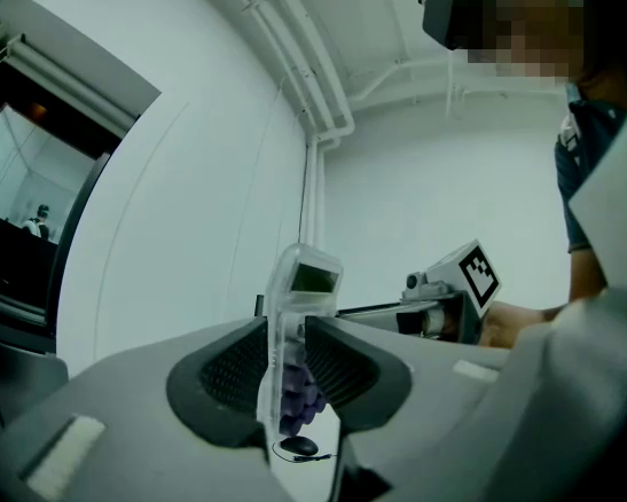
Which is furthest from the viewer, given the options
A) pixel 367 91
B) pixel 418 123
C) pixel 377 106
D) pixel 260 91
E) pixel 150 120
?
pixel 377 106

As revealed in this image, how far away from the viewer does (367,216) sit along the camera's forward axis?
137.7 cm

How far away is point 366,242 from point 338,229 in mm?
246

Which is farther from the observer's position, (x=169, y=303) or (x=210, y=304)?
(x=210, y=304)

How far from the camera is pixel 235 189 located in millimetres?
688

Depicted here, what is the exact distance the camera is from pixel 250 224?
775mm

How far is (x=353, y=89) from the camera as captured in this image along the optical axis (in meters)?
1.346

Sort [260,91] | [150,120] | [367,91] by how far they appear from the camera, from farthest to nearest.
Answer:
[367,91] → [260,91] → [150,120]

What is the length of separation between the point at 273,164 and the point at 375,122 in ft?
4.905

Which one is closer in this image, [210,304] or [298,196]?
[210,304]

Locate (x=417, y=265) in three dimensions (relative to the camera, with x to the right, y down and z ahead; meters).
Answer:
(0.751, 0.110, 1.170)

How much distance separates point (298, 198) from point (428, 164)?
1.222m

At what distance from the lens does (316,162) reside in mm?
1531

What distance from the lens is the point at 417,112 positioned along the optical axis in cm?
149.5

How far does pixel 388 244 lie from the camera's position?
1270mm

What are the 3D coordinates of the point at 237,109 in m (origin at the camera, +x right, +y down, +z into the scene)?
(-0.375, -0.735, 0.672)

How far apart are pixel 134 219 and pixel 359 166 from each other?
5.533ft

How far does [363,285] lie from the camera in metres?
1.243

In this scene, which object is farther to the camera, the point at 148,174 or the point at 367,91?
the point at 367,91

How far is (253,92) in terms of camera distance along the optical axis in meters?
0.773

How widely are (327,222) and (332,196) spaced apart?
0.266 m

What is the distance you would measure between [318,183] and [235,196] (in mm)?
964

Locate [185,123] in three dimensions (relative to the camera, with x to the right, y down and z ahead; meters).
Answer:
(-0.457, -0.465, 0.426)
